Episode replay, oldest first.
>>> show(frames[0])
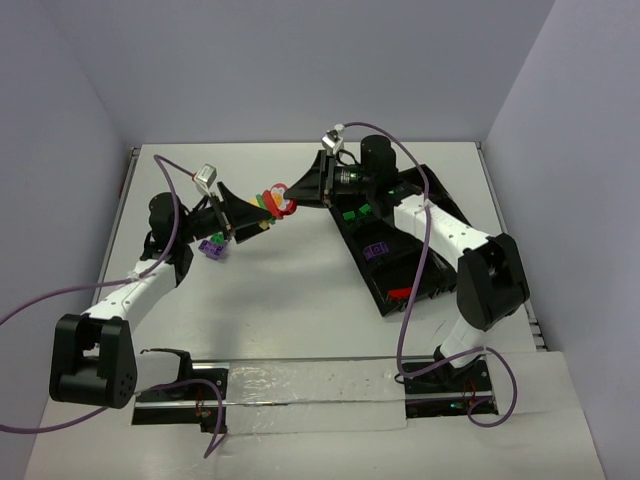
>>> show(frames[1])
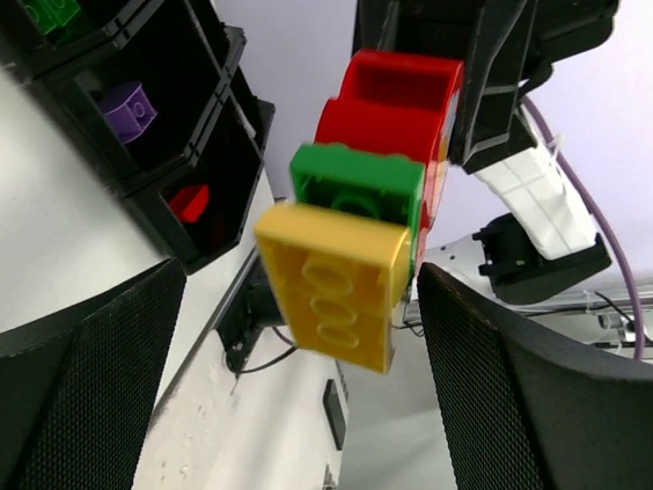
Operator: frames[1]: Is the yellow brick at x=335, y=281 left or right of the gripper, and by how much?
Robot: The side-to-side move that centers the gripper on the yellow brick at x=335, y=281 is 11mm to the right.
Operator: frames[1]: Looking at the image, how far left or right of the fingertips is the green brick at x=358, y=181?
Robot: The lateral move that lines the hand up with the green brick at x=358, y=181 is 15mm to the right.
